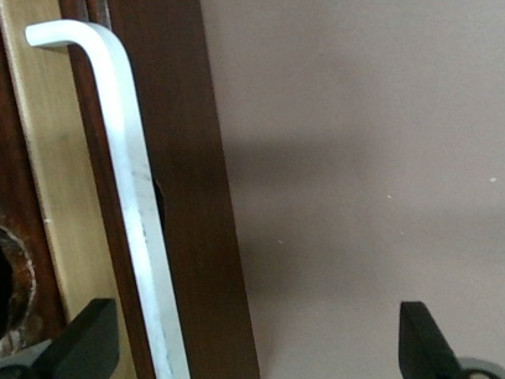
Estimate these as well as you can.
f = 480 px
### Give the lateral move that would center the gripper on the handle at 130,178. (in cm) Roughly is fine. Write numbers in words.
Four centimetres to the left.

### Which one, up or down in the camera frame, makes the tool point straight at the handle at 130,178?
Up.

### i need the depth for the handle at 130,178
(in cm) Roughly is fine. Write numbers in words.
Sixteen centimetres.

